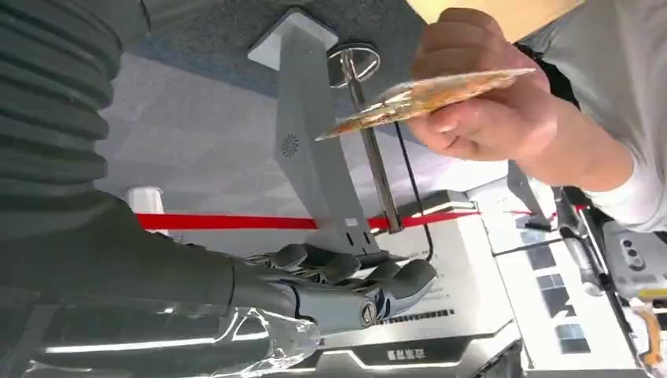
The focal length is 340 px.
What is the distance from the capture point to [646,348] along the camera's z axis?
4.696ft

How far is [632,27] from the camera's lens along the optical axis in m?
0.666

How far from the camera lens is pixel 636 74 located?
25.92 inches

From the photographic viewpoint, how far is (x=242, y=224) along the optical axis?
3.180 feet

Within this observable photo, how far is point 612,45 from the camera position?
704 millimetres
